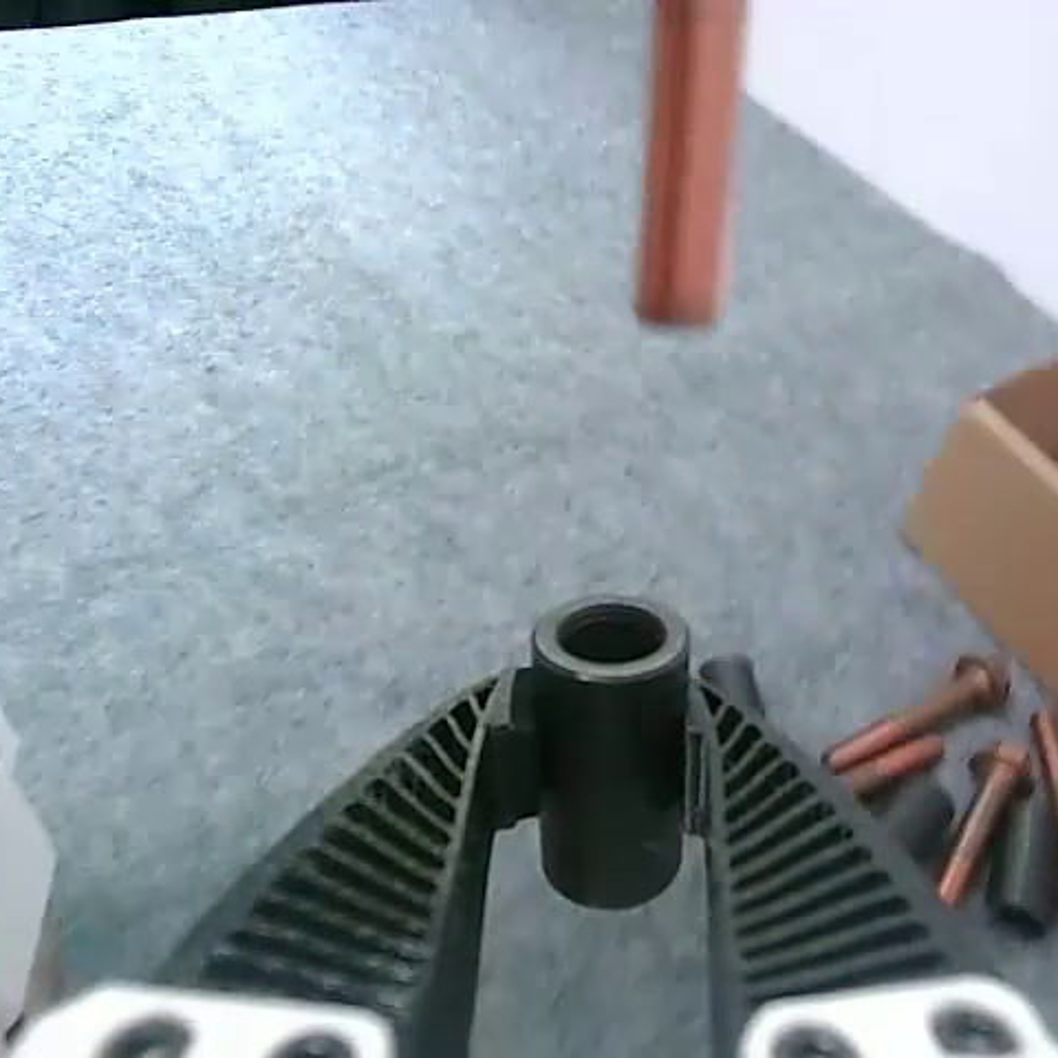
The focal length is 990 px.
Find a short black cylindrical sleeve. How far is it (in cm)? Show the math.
Pixel: (611, 772)
Opposite edges: (605, 598), (605, 909)
Apparent size = 909 - 598 = 311 px
True size ≈ 4.2 cm
Distance = focal length · true size / apparent size = 990 · 4.2 / 311 = 13.4 cm
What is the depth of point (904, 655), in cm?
35.5
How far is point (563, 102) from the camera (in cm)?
58.4
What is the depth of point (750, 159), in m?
0.58
